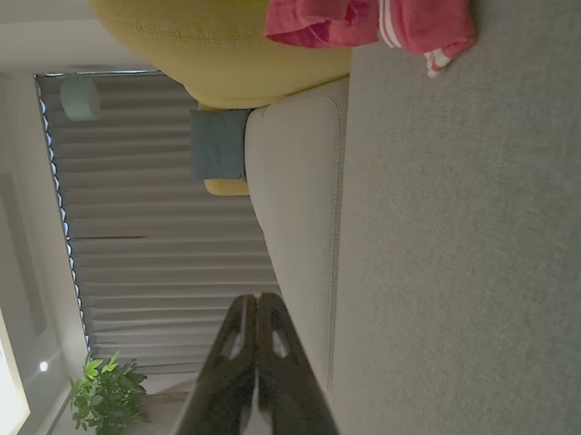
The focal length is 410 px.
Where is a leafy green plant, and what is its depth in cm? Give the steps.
Position in the image: (109, 398)
Opposite edges: (70, 405), (146, 399)
Size in pixels = √((146 - 70)² + (405 - 399)²) = 76 px
Real size ≈ 64.7 cm
Distance from the camera = focal length × real size / size in pixels = 410 × 64.7 / 76 = 349.0 cm
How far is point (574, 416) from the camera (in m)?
0.136
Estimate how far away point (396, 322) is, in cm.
26.4
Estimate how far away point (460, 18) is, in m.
0.169
